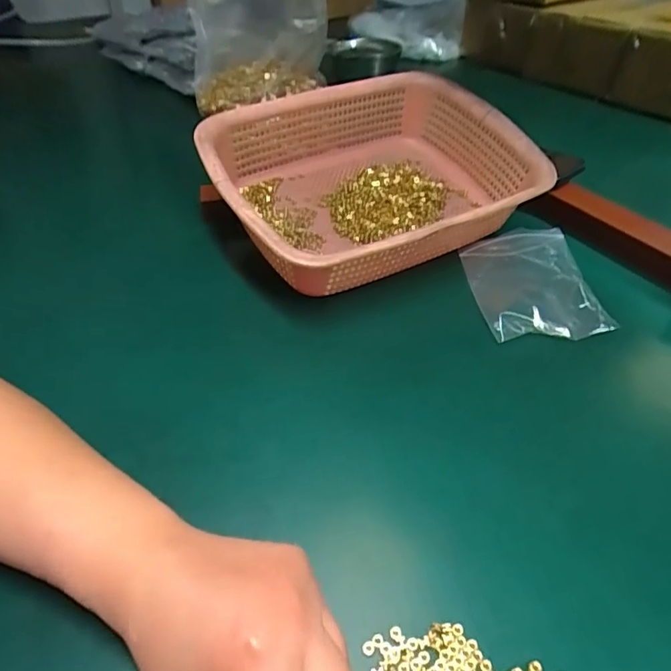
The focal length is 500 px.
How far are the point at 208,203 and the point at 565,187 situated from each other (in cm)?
38.1

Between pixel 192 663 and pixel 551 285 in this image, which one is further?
pixel 551 285

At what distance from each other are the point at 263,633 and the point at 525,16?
95.6 cm

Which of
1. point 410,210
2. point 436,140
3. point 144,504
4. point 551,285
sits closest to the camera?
point 144,504

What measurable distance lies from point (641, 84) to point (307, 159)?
22.97 inches

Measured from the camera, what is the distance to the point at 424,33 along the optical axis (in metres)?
1.064

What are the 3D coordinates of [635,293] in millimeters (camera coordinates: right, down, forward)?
(260, -36, 431)

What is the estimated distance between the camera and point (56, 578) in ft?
0.742

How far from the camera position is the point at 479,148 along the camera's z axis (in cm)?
55.3

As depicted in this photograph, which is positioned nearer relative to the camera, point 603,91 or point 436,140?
point 436,140

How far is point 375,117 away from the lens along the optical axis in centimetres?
54.9

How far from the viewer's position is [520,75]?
0.865m

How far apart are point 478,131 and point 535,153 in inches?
2.91

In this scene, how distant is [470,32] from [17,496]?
1081 millimetres

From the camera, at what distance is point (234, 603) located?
0.198 m

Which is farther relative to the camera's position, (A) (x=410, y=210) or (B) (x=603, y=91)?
(B) (x=603, y=91)

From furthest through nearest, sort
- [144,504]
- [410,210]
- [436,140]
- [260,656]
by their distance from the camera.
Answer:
1. [436,140]
2. [410,210]
3. [144,504]
4. [260,656]

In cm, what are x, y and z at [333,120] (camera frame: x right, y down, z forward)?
(-0.2, -22.6, 52.3)

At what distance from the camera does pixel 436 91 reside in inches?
20.67

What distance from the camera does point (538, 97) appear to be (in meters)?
0.878

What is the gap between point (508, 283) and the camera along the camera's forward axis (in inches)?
17.23

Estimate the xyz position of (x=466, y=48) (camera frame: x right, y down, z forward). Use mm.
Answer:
(266, -584, 1014)

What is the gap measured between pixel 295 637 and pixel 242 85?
0.582 metres
